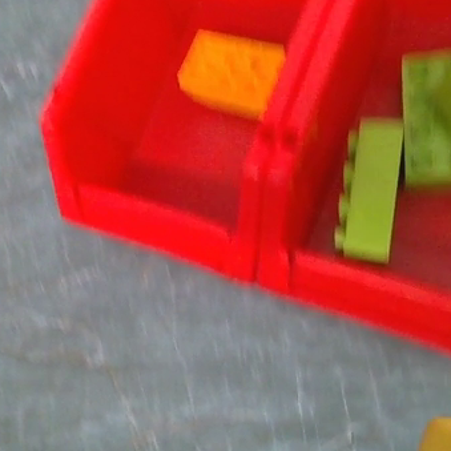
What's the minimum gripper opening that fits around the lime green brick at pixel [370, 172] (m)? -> roughly 0.022 meters
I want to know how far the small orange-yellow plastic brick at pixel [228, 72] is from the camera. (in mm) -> roughly 289 millimeters
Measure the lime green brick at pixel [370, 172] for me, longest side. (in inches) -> roughly 2.6 inches
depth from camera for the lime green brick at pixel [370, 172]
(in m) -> roughly 0.236 meters
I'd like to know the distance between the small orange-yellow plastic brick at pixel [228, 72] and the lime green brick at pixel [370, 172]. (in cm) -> roughly 10.0 centimeters
